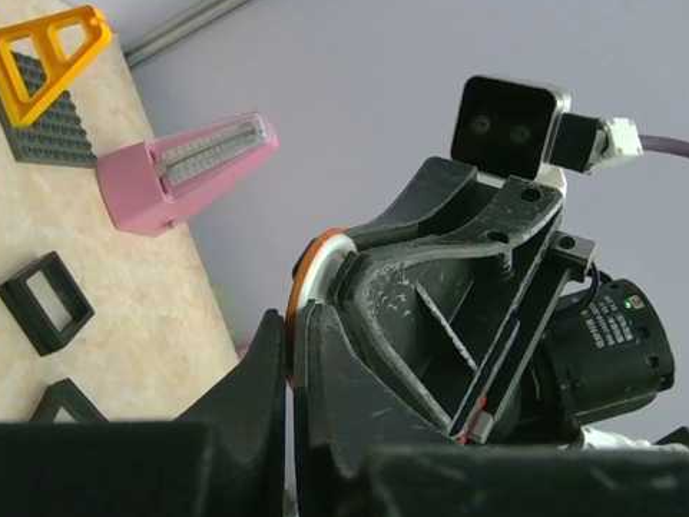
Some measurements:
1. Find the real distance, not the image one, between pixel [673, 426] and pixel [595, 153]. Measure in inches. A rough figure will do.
26 in
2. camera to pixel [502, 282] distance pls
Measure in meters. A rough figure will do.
That's 0.22 m.
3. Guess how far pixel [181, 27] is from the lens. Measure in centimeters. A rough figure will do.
Somewhere near 94 cm.
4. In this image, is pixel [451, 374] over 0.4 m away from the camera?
nope
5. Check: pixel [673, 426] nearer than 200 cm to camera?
yep
